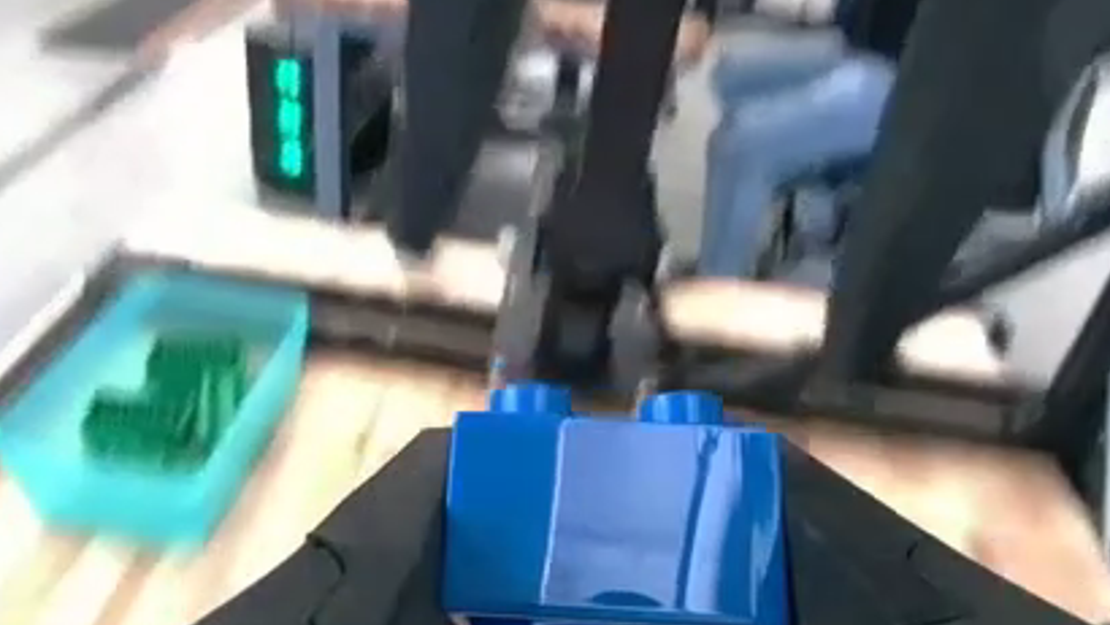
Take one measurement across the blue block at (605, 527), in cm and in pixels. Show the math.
True size ≈ 3.2 cm
Endpoints: (448, 520), (783, 537)
Size in pixels = √((783 - 448)² + (537 - 520)²) = 335 px
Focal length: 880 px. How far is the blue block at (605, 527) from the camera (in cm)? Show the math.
Depth = focal length × true size / size in pixels = 880 × 3.2 / 335 = 8.4 cm
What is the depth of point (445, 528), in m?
0.084
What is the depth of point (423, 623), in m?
0.077
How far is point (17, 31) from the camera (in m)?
3.700
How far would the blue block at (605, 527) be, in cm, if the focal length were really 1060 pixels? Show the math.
Depth = focal length × true size / size in pixels = 1060 × 3.2 / 335 = 10.1 cm
